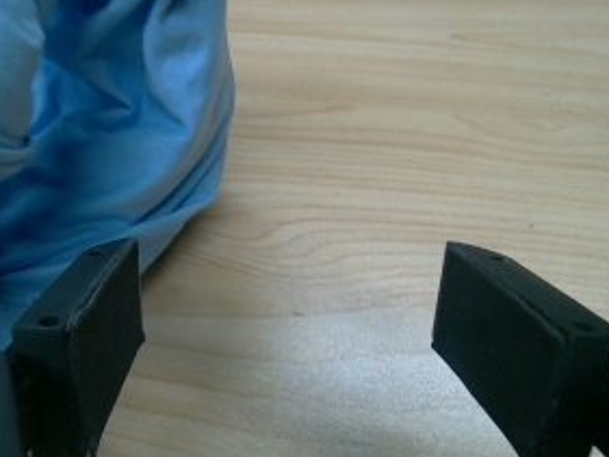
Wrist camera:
Input: How far away does the point at 553,9 sit from the point where this was shot? (in inches)
Output: roughly 10.2 inches
Input: Estimate how far from the lens the point at 425,317 is. (in inches)
Output: roughly 6.1 inches
Input: Can you tell if the point at 217,141 is closer to the camera than the point at 384,159?
Output: yes
Input: Tell me the distance between the camera and the point at 211,377. (in inches)
Output: roughly 5.6 inches
Input: how far is it the point at 425,317 to the point at 131,399
(in inches)
Output: roughly 3.7 inches
Input: what depth is the point at 131,399 at
(in inches)
Output: roughly 5.4 inches
Input: How far back from the lens is the point at 306,410? (in inches)
Output: roughly 5.4 inches
